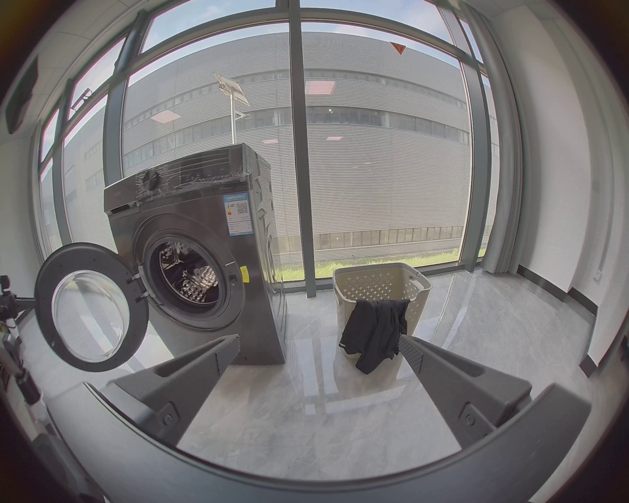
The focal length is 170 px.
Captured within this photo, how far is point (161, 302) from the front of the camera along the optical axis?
1.664 ft

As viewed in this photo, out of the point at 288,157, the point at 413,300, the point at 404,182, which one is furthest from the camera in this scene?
the point at 404,182

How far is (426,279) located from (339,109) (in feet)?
3.440

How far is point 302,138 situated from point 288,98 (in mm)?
345

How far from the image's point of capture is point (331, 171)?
1005mm

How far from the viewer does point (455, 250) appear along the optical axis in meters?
1.337

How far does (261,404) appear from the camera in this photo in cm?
49.9

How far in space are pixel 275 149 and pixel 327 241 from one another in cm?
68.5

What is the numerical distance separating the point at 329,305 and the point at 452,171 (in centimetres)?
142.4

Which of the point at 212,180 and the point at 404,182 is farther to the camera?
the point at 404,182

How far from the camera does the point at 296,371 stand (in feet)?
2.115

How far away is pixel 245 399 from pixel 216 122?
1454 mm

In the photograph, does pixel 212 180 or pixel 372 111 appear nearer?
pixel 212 180

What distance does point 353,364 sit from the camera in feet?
2.158

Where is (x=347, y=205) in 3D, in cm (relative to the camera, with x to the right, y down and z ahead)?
(21.8, -30.5, 109.6)

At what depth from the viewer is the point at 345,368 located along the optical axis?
646 millimetres

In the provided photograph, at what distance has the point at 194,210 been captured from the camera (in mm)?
404

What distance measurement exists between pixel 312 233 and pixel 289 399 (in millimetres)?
833

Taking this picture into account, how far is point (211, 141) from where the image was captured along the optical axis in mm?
845

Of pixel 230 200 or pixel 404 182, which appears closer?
pixel 230 200

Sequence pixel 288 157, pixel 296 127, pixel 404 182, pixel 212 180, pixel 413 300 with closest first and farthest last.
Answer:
1. pixel 212 180
2. pixel 413 300
3. pixel 296 127
4. pixel 288 157
5. pixel 404 182

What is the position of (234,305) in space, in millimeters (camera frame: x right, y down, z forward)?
(-273, 182, 530)

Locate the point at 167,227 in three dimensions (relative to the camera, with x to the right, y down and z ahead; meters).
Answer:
(-0.449, -0.074, 0.415)
